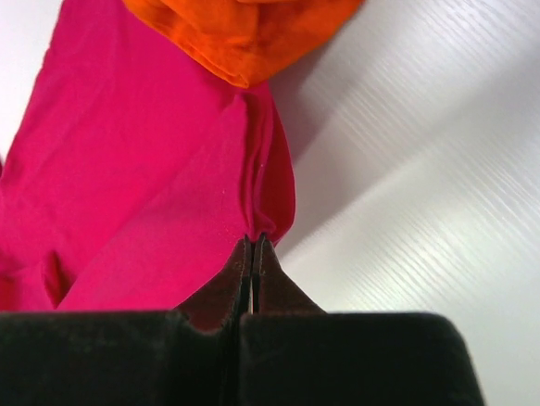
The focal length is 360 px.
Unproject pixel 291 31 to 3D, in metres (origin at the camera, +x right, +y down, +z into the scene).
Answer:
(0.013, -0.106, 0.223)

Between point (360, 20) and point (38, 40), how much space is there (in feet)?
1.135

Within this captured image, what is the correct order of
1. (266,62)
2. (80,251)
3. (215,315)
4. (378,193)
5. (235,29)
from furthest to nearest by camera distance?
1. (80,251)
2. (378,193)
3. (266,62)
4. (235,29)
5. (215,315)

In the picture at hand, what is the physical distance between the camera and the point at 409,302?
274 mm

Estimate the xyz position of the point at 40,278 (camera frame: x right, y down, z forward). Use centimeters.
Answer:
(-32.2, 10.6, 50.7)

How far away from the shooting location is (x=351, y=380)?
0.030 metres

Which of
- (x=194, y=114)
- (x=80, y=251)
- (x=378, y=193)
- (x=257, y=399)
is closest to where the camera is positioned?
(x=257, y=399)

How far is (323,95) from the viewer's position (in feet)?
0.841

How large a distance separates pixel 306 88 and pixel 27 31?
1.083ft

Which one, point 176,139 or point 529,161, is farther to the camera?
point 176,139

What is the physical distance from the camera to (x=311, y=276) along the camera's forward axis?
0.309 metres

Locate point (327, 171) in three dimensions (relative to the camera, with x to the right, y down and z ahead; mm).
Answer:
(43, -23, 273)

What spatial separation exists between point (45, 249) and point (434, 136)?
1.622ft

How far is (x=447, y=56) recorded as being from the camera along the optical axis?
214 mm

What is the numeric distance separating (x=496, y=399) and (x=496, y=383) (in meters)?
0.015

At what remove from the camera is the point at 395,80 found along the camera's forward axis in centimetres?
23.1

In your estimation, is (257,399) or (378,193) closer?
(257,399)

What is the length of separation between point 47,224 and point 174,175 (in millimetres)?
250

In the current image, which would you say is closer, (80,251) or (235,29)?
(235,29)

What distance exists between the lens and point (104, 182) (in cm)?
39.2

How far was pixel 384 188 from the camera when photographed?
0.256 m

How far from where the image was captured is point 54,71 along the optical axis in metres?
0.380

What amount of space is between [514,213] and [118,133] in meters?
0.343
